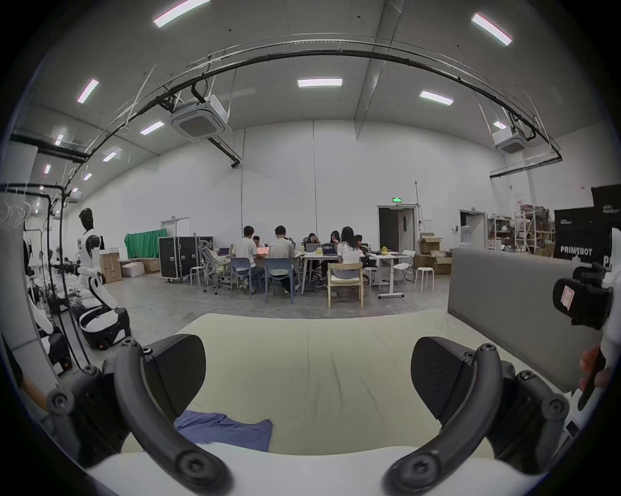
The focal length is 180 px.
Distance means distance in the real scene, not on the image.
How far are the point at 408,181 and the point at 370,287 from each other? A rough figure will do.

About 4.4 meters.

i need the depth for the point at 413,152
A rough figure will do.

About 5.6 meters.

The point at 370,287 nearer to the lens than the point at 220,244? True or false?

True.

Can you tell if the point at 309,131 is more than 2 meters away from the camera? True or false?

True.

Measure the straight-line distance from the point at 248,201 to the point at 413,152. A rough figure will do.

About 6.3 meters.

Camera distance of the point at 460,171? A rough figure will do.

About 5.5 meters.

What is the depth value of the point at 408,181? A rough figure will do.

About 5.7 meters.

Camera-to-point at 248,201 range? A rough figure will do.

About 6.0 meters.

